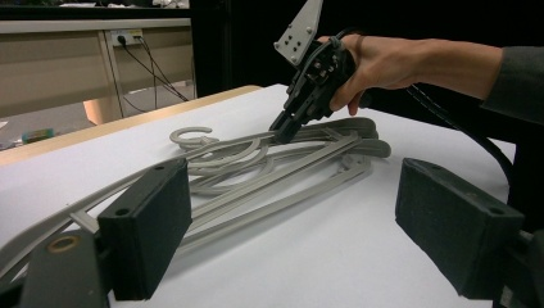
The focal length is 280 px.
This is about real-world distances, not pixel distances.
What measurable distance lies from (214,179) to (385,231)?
0.200m

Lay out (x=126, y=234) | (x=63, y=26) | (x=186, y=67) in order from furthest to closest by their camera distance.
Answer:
(x=186, y=67) → (x=63, y=26) → (x=126, y=234)

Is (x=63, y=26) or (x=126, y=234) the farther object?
(x=63, y=26)

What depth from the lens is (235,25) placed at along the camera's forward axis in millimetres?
1374

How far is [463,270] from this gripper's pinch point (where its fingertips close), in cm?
6.2

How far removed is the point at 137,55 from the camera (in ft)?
5.333

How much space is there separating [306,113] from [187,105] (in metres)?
0.347

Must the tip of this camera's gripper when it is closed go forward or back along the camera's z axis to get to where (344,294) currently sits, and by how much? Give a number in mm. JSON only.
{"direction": "forward", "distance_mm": 108}

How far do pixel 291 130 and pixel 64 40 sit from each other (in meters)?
1.530

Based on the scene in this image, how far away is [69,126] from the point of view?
6.197 feet

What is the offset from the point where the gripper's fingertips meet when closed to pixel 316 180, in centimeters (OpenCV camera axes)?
(4.8, 2.6, 24.5)

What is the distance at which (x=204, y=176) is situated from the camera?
1.093ft

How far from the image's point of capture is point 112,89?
1.609m

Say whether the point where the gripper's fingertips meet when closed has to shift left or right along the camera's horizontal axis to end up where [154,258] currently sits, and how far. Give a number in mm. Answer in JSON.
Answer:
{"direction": "left", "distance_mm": 41}

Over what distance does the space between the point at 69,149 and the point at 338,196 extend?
1.245ft

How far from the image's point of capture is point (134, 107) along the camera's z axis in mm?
2033

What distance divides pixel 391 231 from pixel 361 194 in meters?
0.062

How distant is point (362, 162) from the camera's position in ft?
1.257

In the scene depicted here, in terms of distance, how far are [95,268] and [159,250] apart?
0.024m

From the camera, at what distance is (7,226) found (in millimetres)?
266

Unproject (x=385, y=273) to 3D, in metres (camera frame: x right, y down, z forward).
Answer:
(0.099, 0.104, 0.240)

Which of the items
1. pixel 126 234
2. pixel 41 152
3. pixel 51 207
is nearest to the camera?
pixel 126 234

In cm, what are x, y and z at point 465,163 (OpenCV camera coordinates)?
(28.5, 1.4, 40.7)

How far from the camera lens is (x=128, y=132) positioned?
1.486ft

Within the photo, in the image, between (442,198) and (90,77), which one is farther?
(90,77)

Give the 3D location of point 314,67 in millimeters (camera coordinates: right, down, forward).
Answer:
(51, -102, 327)

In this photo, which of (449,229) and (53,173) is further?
(53,173)
